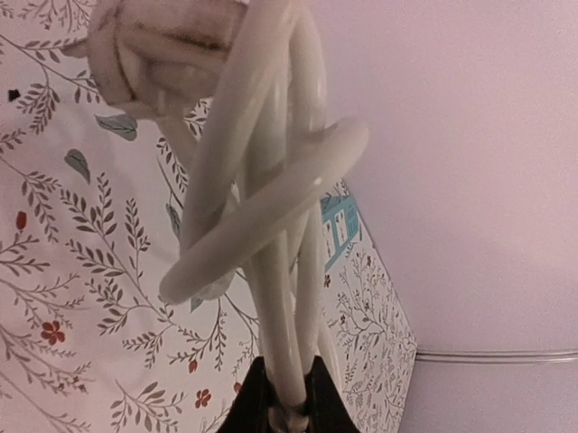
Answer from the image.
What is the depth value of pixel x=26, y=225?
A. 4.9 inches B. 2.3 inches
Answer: A
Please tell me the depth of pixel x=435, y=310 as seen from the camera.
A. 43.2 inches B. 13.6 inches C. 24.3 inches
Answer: C
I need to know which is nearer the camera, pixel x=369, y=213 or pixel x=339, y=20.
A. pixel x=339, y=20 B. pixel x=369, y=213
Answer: A
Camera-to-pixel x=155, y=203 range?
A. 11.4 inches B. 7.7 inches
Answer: B
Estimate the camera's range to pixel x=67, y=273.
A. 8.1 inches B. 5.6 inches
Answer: B
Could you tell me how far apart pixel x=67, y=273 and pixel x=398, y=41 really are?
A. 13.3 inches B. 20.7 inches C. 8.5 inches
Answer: A
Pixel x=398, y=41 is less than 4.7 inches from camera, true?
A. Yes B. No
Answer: B
